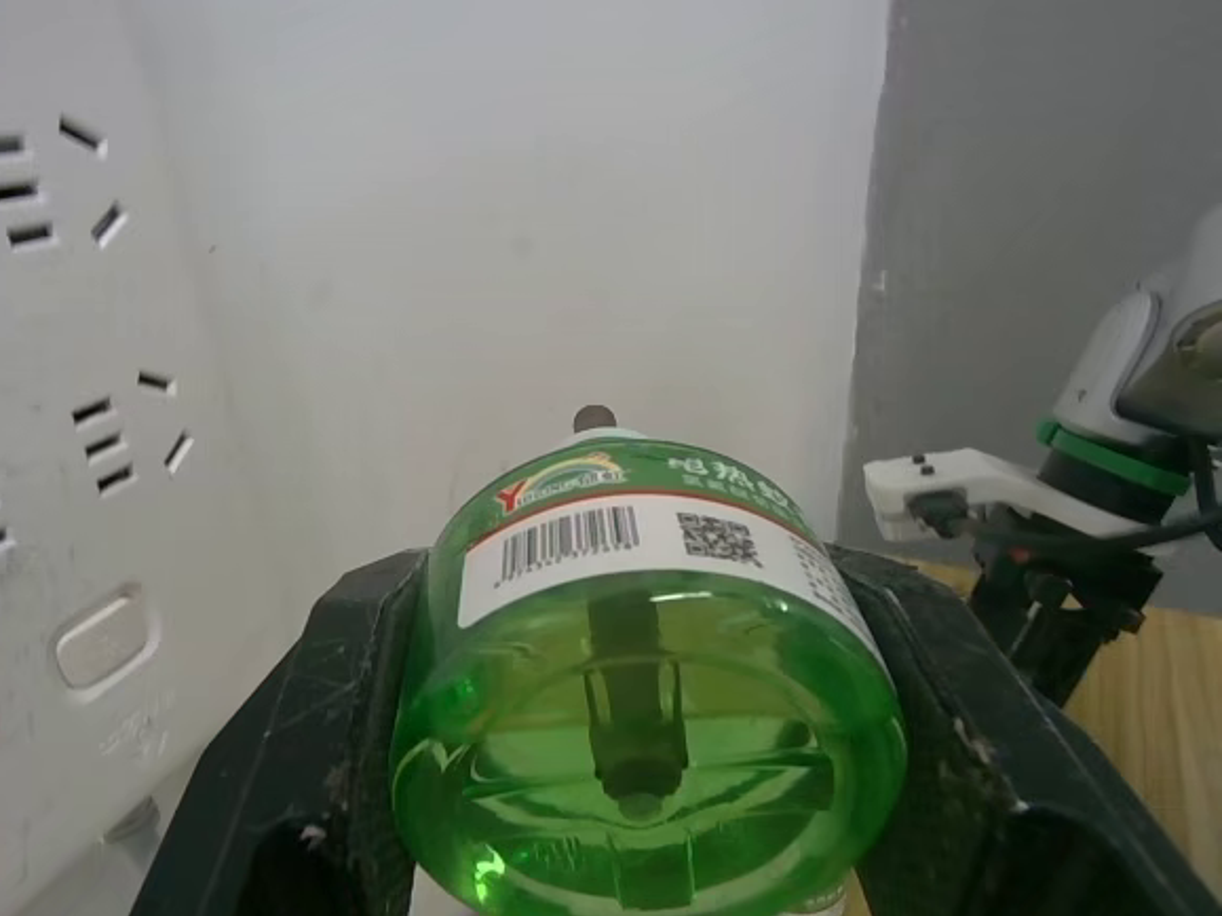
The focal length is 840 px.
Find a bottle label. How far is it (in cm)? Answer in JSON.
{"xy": [703, 516], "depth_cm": 7.1}
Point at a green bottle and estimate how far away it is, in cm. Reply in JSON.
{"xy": [646, 743], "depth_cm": 7.0}
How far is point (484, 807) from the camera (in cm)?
7.2
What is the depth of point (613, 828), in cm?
7.5
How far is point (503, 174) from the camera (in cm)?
27.4
